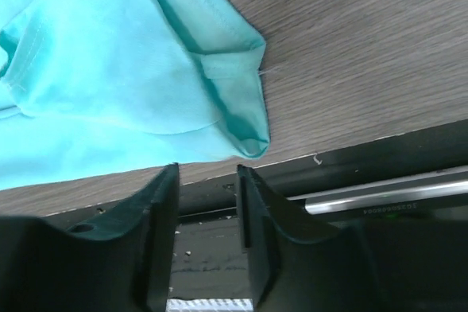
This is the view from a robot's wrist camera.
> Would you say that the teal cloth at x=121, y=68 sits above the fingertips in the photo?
Yes.
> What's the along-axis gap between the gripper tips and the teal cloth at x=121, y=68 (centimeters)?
9.5 centimeters.
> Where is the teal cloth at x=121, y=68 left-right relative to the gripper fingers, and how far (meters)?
0.064 meters to the left.
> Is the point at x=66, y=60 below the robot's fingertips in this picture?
No.
